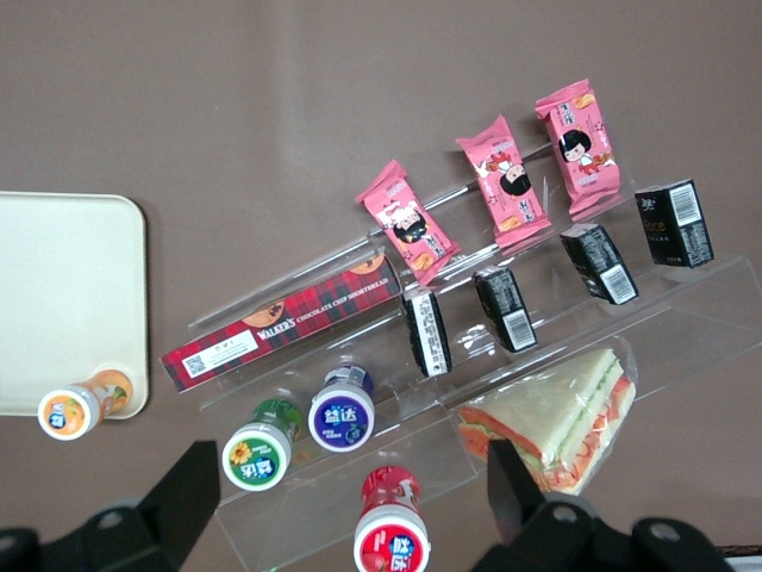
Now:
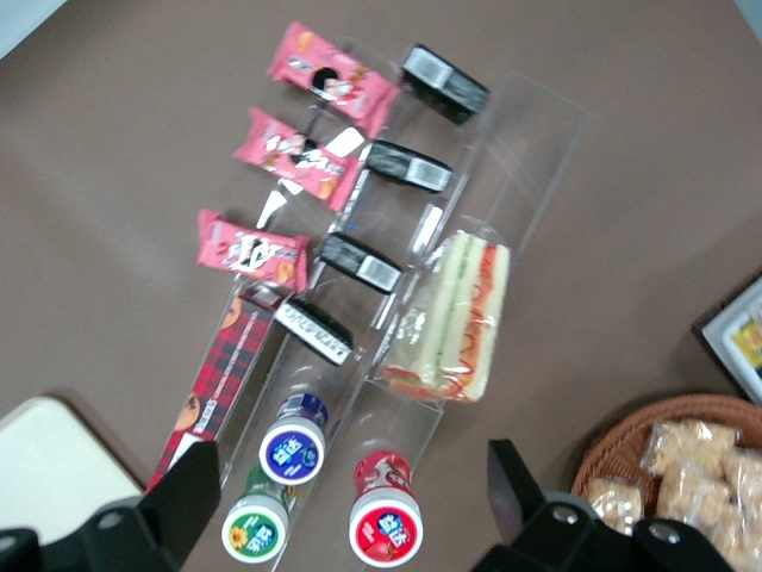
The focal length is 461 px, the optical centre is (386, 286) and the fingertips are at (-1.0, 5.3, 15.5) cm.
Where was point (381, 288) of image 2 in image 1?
[510, 342]
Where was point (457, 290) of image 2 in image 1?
[592, 398]
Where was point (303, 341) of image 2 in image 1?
[415, 335]
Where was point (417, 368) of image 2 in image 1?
[542, 445]
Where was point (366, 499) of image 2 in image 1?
[392, 511]
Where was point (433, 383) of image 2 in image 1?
[548, 466]
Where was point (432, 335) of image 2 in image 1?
[565, 425]
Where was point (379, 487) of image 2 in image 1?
[406, 507]
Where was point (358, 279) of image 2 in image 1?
[496, 320]
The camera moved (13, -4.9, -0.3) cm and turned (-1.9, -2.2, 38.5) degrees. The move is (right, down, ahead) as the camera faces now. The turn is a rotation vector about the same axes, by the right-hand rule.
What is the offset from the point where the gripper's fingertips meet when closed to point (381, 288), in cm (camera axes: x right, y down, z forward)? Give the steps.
Match in image 1: (510, 342)
Lens distortion: small
With the camera's turn undone = (510, 342) rotated by (1.9, 2.2, -38.5) degrees = (531, 232)
Parallax in x = 531 - 381 = 150 px
Pixels from centre = 531 - 386 = 145 px
Depth = (focal length * move right - pixels from centre * move ahead) / parallax = (461 * 13 - 145 * (-0.3)) / 150 = (5993 - (-43.5)) / 150 = 6036.5 / 150 = 40.2 cm
Right of the camera = (x - centre x) * depth / focal length = (381 - 386) * 40.2 / 461 = -0.4 cm
Down from the camera = (y - centre y) * depth / focal length = (288 - 286) * 40.2 / 461 = 0.2 cm
From the fingertips = (right, down, depth) - fingertips = (-0.4, 0.2, 40.2) - (-1.0, 5.3, 15.5) = (0.6, -5.1, 24.7) cm
If I closed now, would that point be between the fingertips? no
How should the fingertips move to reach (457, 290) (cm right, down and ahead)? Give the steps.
Match in image 1: (592, 398)
Lens distortion: small
With the camera's turn undone = (592, 398) rotated by (1.9, 2.2, -38.5) degrees = (633, 225)
Parallax in x = 633 - 457 = 176 px
Pixels from centre = 633 - 386 = 247 px
Depth = (focal length * move right - pixels from centre * move ahead) / parallax = (461 * 13 - 247 * (-0.3)) / 176 = (5993 - (-74.1)) / 176 = 6067.1 / 176 = 34.5 cm
Right of the camera = (x - centre x) * depth / focal length = (457 - 386) * 34.5 / 461 = 5.3 cm
Down from the camera = (y - centre y) * depth / focal length = (290 - 286) * 34.5 / 461 = 0.3 cm
From the fingertips = (right, down, depth) - fingertips = (5.3, 0.3, 34.5) - (-1.0, 5.3, 15.5) = (6.3, -5.0, 19.0) cm
If I closed now, would that point be between the fingertips? no
